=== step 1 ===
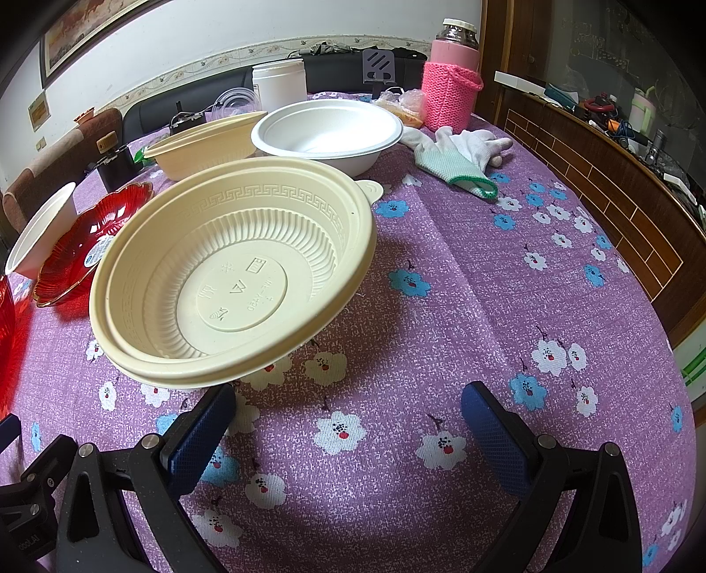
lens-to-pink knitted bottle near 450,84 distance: 24.6 cm
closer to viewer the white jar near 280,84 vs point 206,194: point 206,194
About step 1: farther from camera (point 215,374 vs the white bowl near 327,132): the white bowl near 327,132
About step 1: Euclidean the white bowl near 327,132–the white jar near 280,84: 17.5 cm
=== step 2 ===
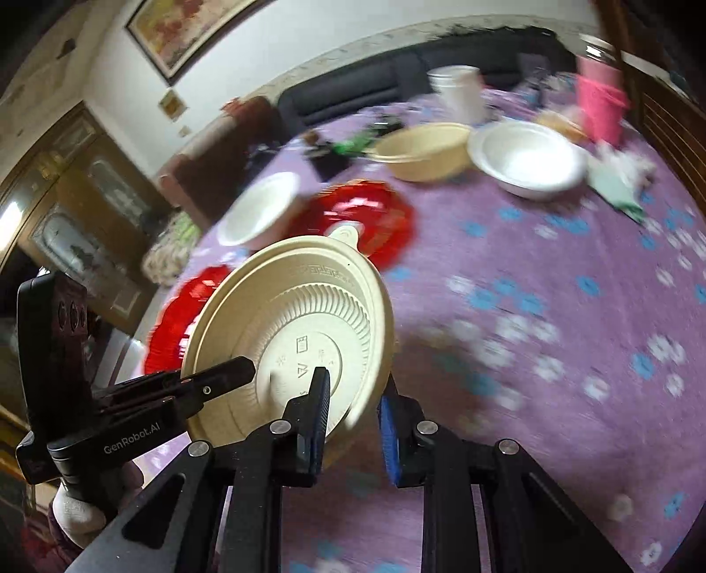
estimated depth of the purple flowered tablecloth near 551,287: 18.3 cm
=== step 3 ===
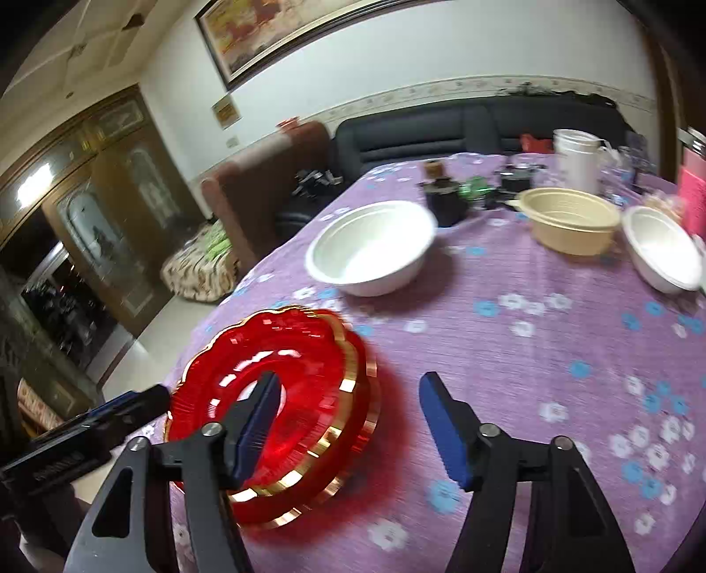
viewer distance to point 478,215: 34.4 cm
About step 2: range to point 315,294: 17.8 cm
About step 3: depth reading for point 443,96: 116.3 cm
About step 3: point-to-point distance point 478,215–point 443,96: 141.1 cm
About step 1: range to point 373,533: 7.5 cm
